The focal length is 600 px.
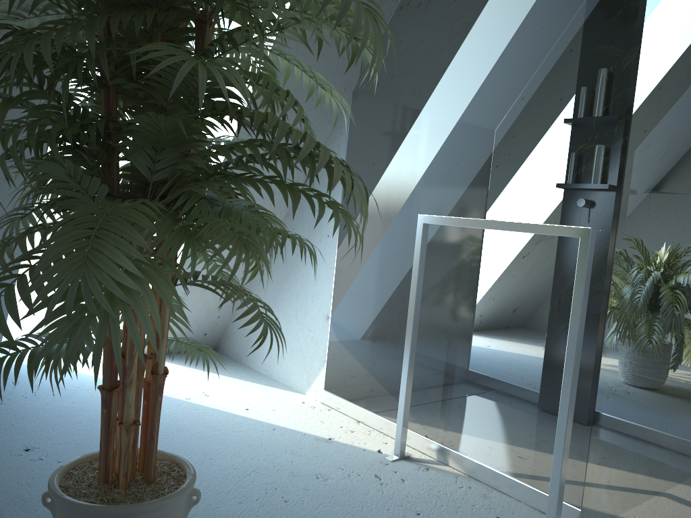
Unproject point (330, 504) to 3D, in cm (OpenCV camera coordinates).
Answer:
(-4, 71, 173)

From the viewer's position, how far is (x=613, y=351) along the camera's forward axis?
267 cm

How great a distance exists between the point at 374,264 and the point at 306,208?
54cm

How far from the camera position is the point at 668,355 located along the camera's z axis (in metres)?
2.49

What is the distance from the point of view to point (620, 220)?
2663 millimetres

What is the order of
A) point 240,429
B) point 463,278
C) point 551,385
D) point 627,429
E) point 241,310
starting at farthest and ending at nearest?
point 241,310, point 627,429, point 240,429, point 463,278, point 551,385

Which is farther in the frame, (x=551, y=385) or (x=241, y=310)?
(x=241, y=310)

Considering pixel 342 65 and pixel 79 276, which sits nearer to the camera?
pixel 79 276

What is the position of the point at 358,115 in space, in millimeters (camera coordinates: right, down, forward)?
(55, -603, 2516)

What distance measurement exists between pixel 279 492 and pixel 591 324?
40.5 inches

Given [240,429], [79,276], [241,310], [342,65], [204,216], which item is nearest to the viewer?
[79,276]

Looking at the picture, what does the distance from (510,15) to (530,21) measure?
86 millimetres

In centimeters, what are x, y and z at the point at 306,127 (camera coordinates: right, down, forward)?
(-7, -24, 107)

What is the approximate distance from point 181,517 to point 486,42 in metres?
1.69

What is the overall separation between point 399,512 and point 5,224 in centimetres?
126

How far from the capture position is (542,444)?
181 centimetres

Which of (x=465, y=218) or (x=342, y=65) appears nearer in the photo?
(x=465, y=218)

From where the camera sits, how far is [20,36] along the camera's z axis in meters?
0.93

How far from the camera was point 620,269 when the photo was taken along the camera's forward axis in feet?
8.72

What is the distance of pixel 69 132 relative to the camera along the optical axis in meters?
1.00

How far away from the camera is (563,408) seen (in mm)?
1622

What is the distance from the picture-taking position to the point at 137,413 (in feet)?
3.97

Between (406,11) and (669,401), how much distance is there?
1.91 meters
